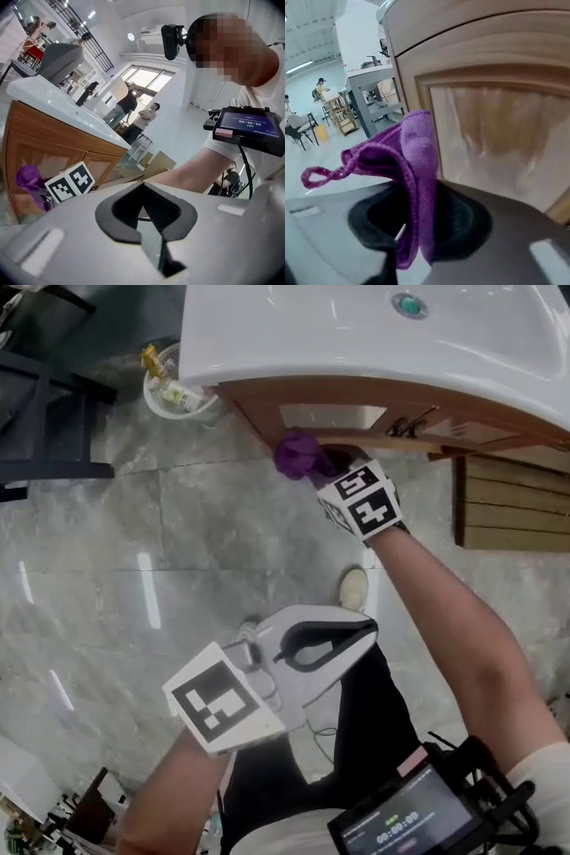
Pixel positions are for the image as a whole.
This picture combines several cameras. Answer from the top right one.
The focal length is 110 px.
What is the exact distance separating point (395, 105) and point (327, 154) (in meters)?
1.514

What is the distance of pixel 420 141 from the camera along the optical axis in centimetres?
8.6

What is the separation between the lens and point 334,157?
1291mm

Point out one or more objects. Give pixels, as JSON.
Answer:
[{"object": "pale door panel", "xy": [514, 136]}, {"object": "cloth", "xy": [411, 158]}]

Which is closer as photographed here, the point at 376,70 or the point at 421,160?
the point at 421,160

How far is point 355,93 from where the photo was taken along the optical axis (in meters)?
0.639

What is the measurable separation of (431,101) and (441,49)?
6.7cm

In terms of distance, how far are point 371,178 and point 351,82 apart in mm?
850

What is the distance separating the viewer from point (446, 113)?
137 mm

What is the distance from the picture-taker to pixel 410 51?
0.107 meters

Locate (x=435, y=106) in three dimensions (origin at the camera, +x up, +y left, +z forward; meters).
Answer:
(0.049, -0.012, 0.142)

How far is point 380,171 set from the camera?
0.323 ft

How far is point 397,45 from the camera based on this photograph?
11.2cm

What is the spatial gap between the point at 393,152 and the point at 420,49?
0.390 feet

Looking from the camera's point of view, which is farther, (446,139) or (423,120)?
(446,139)

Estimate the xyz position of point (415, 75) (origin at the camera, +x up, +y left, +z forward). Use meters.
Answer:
(0.090, 0.017, 0.126)

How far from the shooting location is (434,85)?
12.0cm

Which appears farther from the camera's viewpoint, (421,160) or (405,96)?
(405,96)
